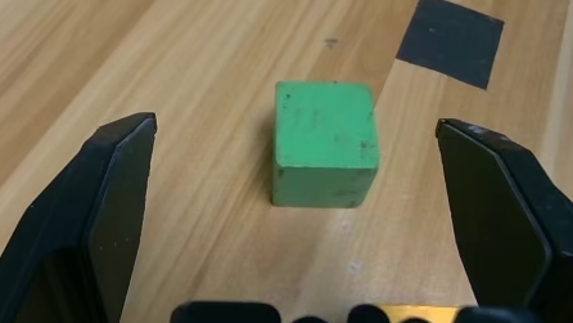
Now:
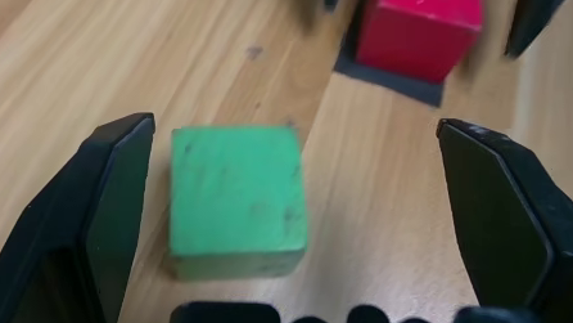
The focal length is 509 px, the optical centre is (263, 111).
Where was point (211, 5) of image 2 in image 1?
[297, 5]
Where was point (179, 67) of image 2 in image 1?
[272, 51]
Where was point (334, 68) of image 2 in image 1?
[397, 56]
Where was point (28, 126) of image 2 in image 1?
[157, 90]
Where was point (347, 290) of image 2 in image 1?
[406, 220]
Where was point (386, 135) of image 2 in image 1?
[440, 108]
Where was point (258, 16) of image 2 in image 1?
[336, 13]
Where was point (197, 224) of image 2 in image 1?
[295, 147]
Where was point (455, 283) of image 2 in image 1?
hidden
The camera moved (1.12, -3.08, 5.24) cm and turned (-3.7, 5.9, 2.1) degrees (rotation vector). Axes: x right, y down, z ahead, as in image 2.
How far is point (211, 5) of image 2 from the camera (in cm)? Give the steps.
Same point in image 1: (297, 5)
Lens distortion: small
Corrected for the turn = (297, 5) rotated by (3.7, -5.9, -2.1) degrees = (240, -30)
Parallax in y = -30 - 5 = -35 px
Pixels from centre = -30 - 111 = -141 px
Depth = (focal length × move down - pixels from centre × move ahead) / parallax = (509 × (-3.08) - (-141) × 5.24) / (-35) = (-1567.72 - (-738.84)) / (-35) = -828.88 / (-35) = 23.7 cm
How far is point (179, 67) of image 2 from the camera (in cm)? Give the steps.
Same point in image 1: (272, 51)
Lens distortion: small
Corrected for the turn = (272, 51) rotated by (3.7, -5.9, -2.1) degrees = (216, 18)
Parallax in y = 18 - 67 = -49 px
Pixels from centre = 18 - 111 = -93 px
Depth = (focal length × move down - pixels from centre × move ahead) / parallax = (509 × (-3.08) - (-93) × 5.24) / (-49) = (-1567.72 - (-487.32)) / (-49) = -1080.4 / (-49) = 22.0 cm
